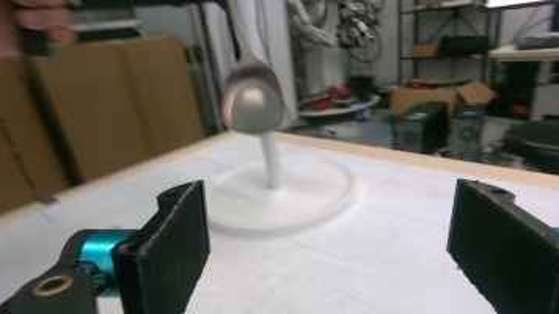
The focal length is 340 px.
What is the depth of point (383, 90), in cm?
330.4
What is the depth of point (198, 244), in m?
0.10
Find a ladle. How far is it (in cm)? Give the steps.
Location: (253, 105)
Endpoints: (225, 93), (281, 95)
Span in the image = sqrt((281 - 225)^2 + (95 - 93)^2) = 56 px
Real span ≈ 6.0 cm
Distance from the camera = focal length * real span / span in the image = 340 * 6.0 / 56 = 36.4 cm
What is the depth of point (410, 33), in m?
3.23
